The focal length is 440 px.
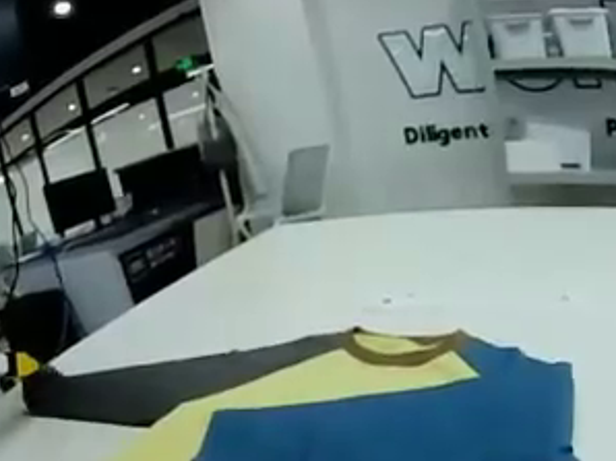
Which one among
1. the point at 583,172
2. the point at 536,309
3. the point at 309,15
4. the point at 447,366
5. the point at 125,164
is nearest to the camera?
the point at 447,366

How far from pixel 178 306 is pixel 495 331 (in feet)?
1.670

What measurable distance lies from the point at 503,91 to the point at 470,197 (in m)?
0.708

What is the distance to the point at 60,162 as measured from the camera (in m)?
4.515

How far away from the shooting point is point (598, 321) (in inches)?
15.58

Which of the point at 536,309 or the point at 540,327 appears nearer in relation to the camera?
the point at 540,327

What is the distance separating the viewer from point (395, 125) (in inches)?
106.10

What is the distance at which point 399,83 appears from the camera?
2613 millimetres

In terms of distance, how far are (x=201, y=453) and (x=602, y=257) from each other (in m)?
0.640

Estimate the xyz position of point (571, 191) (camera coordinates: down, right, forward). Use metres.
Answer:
(-0.314, 1.529, 2.237)

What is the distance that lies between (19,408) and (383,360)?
45.9cm

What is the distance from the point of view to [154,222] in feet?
7.895

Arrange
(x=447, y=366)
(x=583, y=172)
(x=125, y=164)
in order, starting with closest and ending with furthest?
(x=447, y=366), (x=583, y=172), (x=125, y=164)

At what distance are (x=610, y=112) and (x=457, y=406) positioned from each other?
265.9cm

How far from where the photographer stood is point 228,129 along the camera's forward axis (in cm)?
266.0

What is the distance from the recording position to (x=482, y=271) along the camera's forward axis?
0.604 m

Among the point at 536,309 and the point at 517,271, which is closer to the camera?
the point at 536,309

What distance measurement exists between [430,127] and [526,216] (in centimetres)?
183.7

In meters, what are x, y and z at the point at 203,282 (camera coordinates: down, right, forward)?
(0.097, -0.203, 0.830)

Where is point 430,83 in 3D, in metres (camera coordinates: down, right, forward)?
(-0.938, 0.750, 2.542)

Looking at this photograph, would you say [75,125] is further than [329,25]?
Yes

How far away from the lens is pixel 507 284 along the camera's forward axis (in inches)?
21.50

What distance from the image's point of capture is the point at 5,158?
4.894 metres
